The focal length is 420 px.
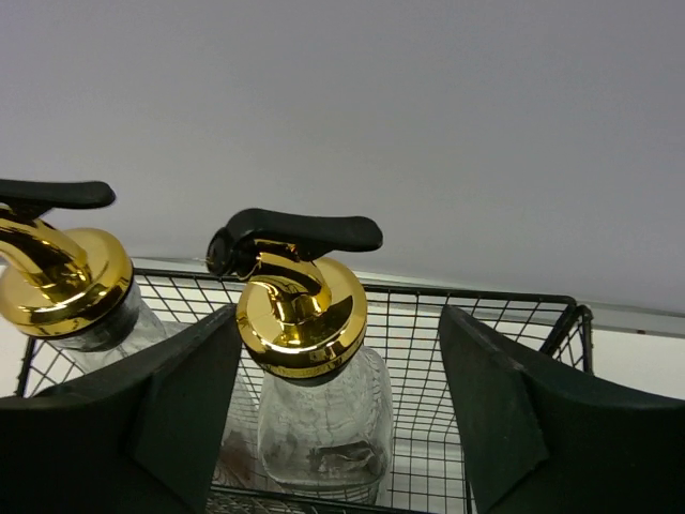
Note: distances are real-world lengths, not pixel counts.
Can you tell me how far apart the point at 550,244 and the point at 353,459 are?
1.017 feet

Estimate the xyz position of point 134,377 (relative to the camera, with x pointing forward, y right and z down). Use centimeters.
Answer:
(8.3, -4.0, 2.4)

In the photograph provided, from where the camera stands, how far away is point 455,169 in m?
0.345

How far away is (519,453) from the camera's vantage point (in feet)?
0.270

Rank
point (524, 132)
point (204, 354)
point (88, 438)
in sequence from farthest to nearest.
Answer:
1. point (524, 132)
2. point (204, 354)
3. point (88, 438)

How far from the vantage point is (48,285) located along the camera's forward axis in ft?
0.379

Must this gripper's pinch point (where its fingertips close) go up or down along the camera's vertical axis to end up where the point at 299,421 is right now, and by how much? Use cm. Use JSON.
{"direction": "down", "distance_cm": 4.4}

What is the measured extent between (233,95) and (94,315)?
0.803 feet

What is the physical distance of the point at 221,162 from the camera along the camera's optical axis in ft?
1.236

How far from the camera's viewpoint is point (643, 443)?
49mm

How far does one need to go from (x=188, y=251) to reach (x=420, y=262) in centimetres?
26.6

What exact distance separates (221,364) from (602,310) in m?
0.461

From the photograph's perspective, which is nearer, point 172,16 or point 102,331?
point 102,331

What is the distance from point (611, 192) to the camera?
33.9 cm

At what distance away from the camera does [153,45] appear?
0.299 m

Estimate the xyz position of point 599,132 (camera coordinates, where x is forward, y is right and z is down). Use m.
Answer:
(0.300, 0.188, -0.088)

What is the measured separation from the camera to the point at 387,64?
285 mm

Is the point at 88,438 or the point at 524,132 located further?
the point at 524,132

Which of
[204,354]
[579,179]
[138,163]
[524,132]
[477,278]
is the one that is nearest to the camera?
[204,354]

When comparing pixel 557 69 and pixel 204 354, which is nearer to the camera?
pixel 204 354

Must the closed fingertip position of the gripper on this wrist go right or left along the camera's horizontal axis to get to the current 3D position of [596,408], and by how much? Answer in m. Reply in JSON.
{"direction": "right", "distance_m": 0.036}

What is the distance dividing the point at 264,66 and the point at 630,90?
0.248m

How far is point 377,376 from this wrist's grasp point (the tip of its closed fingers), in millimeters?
43

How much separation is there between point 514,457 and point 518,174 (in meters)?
0.296

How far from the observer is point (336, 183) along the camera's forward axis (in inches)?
14.78

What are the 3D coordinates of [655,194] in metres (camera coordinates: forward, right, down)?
(0.334, 0.254, -0.049)

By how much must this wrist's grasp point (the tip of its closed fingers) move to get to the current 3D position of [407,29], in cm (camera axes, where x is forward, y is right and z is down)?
(11.7, 4.3, -16.4)
